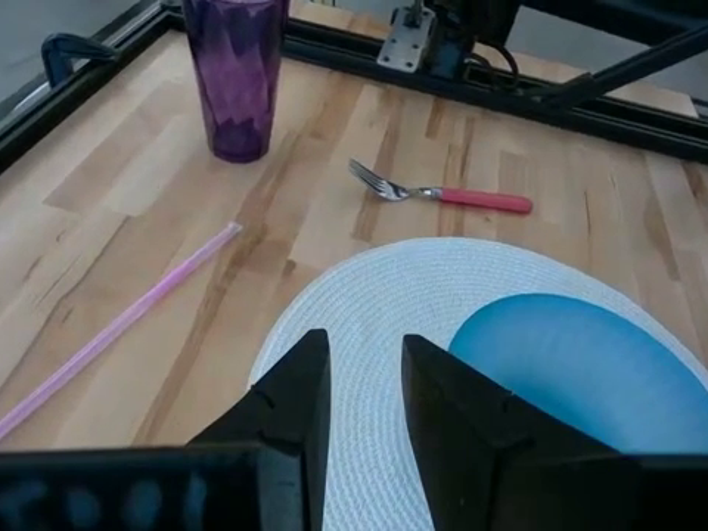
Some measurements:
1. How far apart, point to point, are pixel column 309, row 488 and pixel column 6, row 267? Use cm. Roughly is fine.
39 cm
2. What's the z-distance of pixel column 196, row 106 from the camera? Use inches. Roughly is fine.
20 in
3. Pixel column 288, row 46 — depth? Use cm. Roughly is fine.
61 cm
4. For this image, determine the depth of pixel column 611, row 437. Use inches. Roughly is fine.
13 in
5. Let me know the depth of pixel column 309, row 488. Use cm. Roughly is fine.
7 cm
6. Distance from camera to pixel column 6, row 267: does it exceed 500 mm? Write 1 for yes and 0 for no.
0
